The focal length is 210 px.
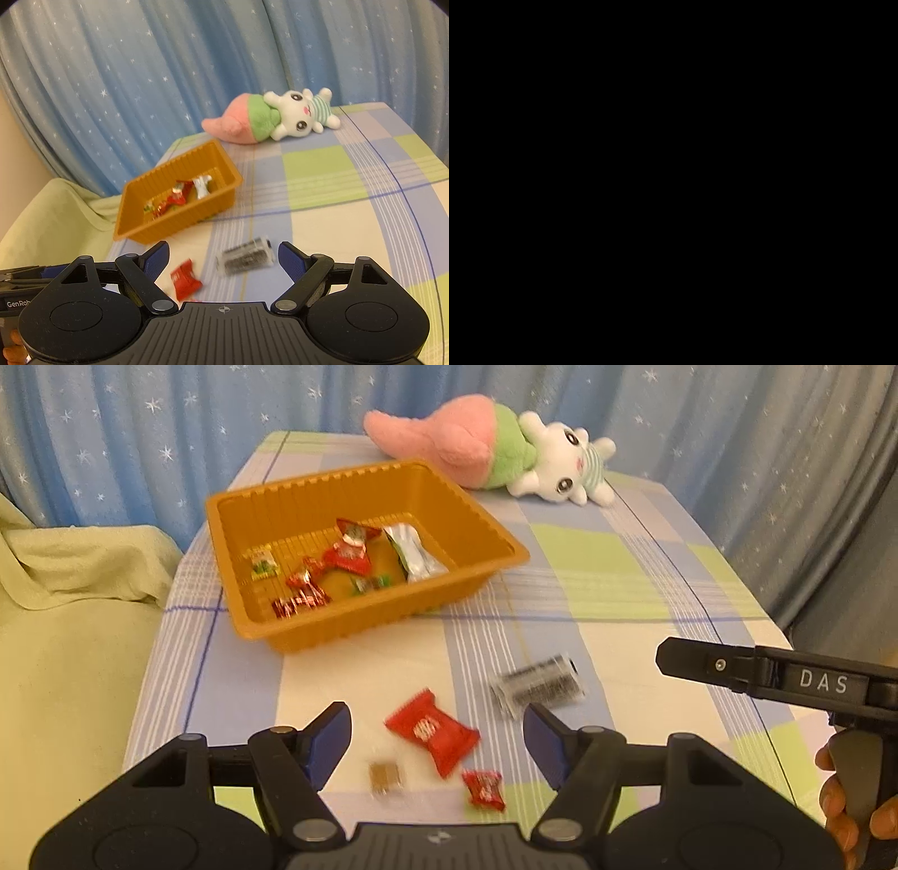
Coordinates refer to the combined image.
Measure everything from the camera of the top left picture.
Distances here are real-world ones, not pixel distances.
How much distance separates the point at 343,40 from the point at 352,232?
616 mm

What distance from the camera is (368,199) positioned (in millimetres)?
305

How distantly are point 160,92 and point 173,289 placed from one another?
27.74 inches

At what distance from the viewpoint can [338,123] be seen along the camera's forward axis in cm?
46.7

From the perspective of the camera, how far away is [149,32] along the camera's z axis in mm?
549

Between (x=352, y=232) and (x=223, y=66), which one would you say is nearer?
(x=352, y=232)

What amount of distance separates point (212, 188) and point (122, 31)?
0.709m

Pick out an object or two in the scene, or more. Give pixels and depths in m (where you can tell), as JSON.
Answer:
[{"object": "clear packet", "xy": [247, 257]}, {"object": "red candy", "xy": [184, 279], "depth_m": 0.302}]

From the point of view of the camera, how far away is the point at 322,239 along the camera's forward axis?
0.967 ft

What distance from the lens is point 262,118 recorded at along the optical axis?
48.3 centimetres

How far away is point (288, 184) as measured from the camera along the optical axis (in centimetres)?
40.7

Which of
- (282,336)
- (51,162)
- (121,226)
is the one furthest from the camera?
(51,162)

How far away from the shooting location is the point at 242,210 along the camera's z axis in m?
0.402

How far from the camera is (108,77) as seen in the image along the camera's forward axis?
2.285ft

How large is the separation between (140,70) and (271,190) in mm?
682

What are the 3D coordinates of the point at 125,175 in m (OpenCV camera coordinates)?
(-0.579, -0.106, 1.132)

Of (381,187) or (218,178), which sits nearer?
(381,187)

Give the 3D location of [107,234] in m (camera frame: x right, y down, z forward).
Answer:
(-0.705, 0.242, 1.116)
